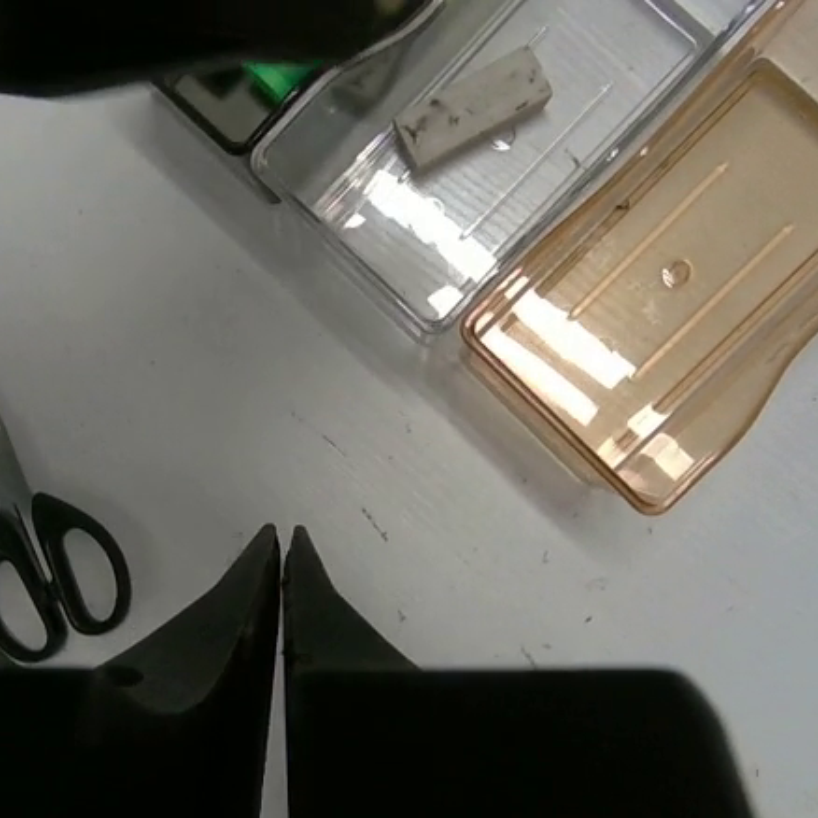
[request] How long is it, the small pale eraser? [centimeters] No need to be exact. Return JSON.
[reply] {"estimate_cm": 6}
[request] The small pale eraser — how wide is it in reality? [centimeters] No need to be exact. Return JSON.
[reply] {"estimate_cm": 2}
[request] Find the real distance, not the image one, between the scissors @ (28, 527) and the small pale eraser @ (510, 88). [centimeters] No need to be exact. Return JSON.
[reply] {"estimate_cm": 25}
